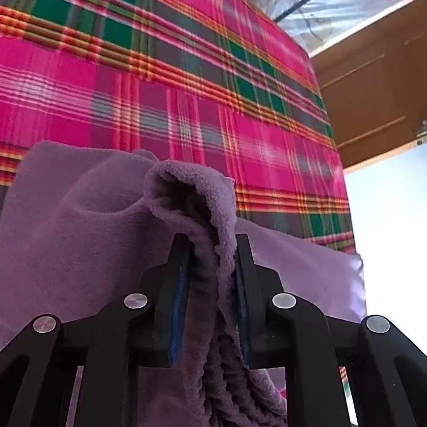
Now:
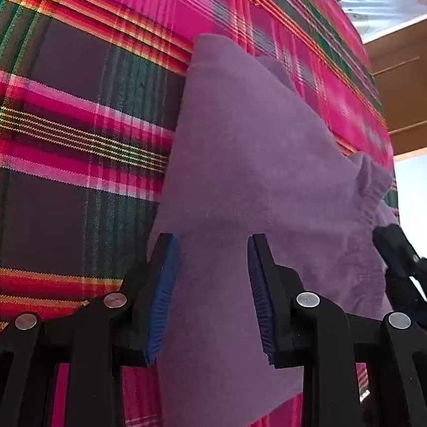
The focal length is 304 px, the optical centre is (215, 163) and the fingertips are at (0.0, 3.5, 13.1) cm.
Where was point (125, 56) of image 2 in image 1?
[6, 192]
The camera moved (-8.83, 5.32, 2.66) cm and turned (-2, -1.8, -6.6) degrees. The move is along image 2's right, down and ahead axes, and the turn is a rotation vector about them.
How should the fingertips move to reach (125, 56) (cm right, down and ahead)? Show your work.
In image 1: (6, 192)
Lens distortion: too large to triangulate
Depth by eye ≈ 14.6 cm
Right of the camera ≈ -4.7 cm
Down from the camera ≈ -5.5 cm
From the fingertips = (right, down, depth) - fingertips = (-4.7, -5.5, 14.6) - (0.0, 3.5, 13.1) = (-4.7, -9.0, 1.5) cm
Between the fingers? no
